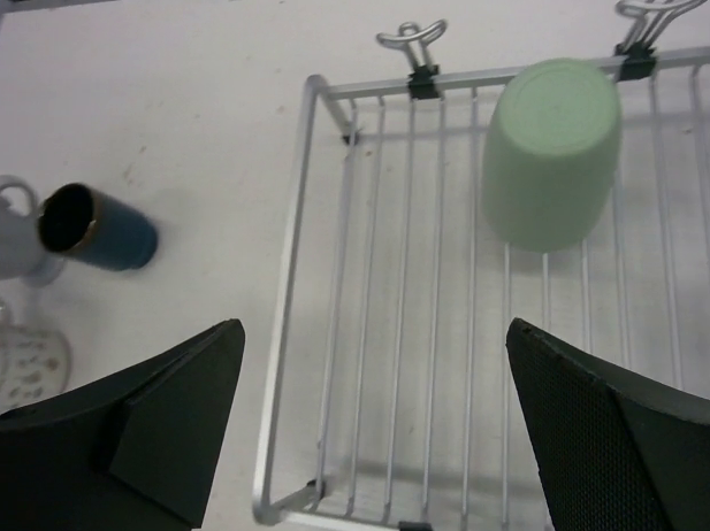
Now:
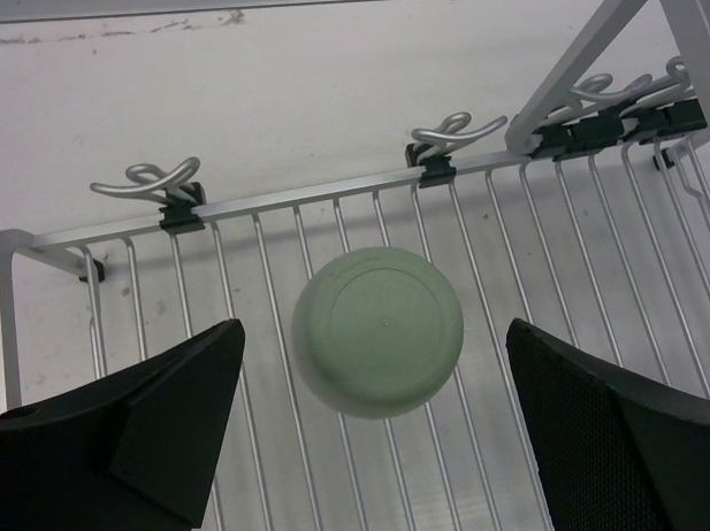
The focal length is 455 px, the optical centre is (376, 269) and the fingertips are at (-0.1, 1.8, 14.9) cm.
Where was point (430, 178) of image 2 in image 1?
[631, 67]
